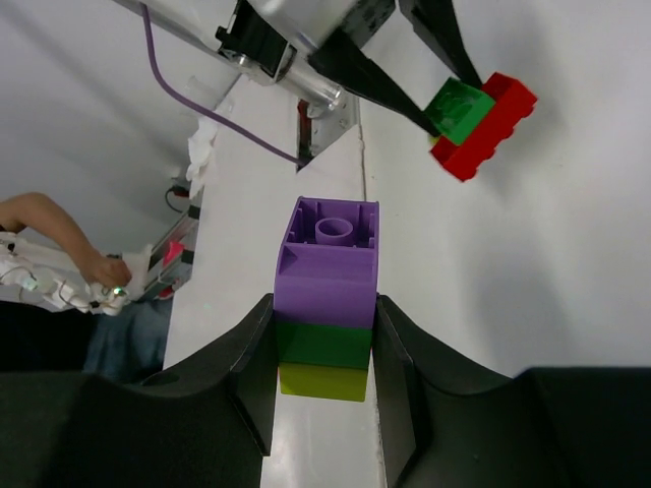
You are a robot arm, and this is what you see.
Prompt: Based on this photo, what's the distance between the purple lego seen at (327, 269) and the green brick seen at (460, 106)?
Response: 174 millimetres.

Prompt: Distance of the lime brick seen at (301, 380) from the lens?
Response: 140 millimetres.

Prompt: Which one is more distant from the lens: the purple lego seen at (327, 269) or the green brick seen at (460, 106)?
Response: The green brick.

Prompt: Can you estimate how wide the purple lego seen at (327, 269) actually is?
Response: 31 millimetres.

